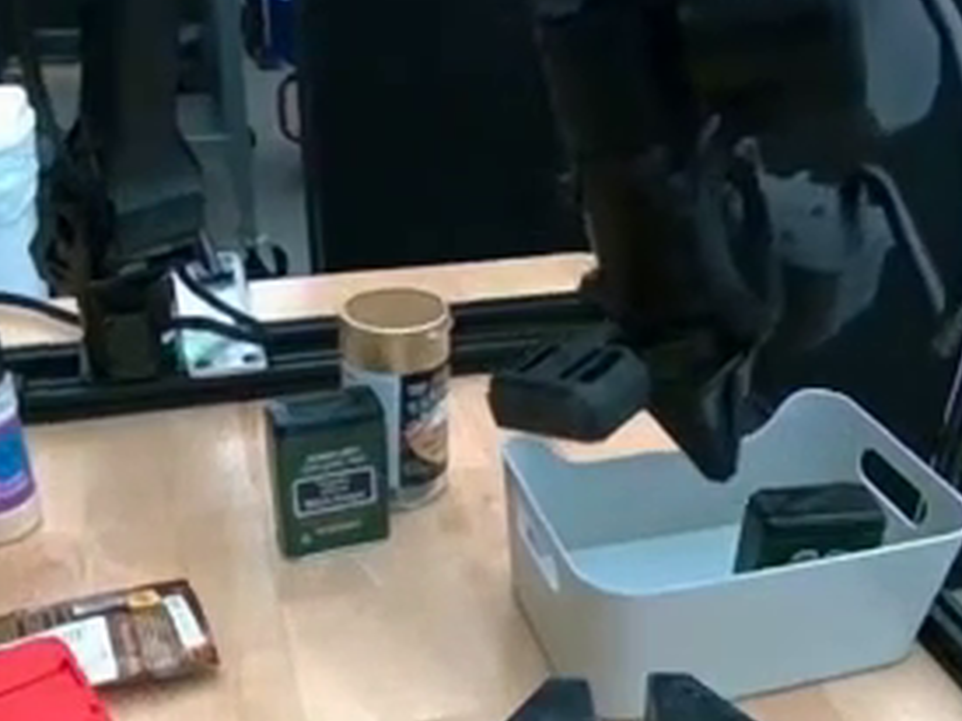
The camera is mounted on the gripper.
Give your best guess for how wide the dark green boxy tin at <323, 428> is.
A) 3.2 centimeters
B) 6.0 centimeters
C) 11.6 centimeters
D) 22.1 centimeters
B)
